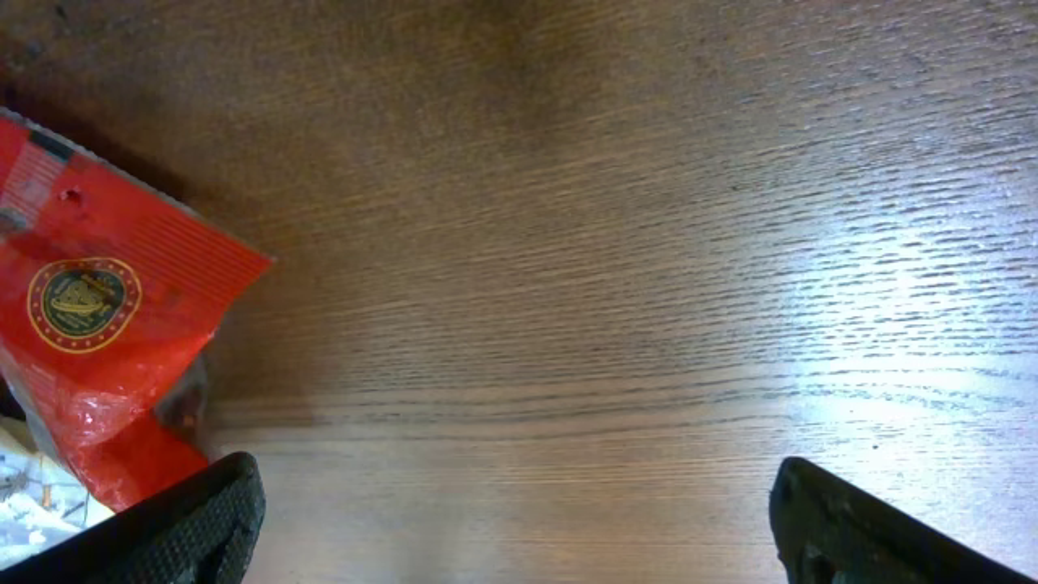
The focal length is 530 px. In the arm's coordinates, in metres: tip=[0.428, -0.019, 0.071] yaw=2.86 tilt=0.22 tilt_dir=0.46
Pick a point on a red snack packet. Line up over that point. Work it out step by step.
Red snack packet: at (124, 276)
Where the gripper would land: (557, 266)
Gap right in the picture ~ -0.119 m
Gap up in the picture ~ 0.005 m
Picture right, in the arm's axes = (cos(yaw), sin(yaw)) = (cos(2.86), sin(2.86)) = (-0.961, 0.278)
Picture up, in the arm's axes = (-sin(yaw), cos(yaw)) = (-0.278, -0.961)
Move = gap right * picture right + gap up * picture up = -0.119 * (-0.961, 0.278) + 0.005 * (-0.278, -0.961) = (0.113, -0.038) m
Target = tip + move = (0.428, -0.019) + (0.113, -0.038) = (0.541, -0.057) m
Length of the move = sqrt(0.113**2 + (-0.038)**2) = 0.119 m
Lined up to begin with (within 0.02 m)? 0.119 >= 0.02, so no
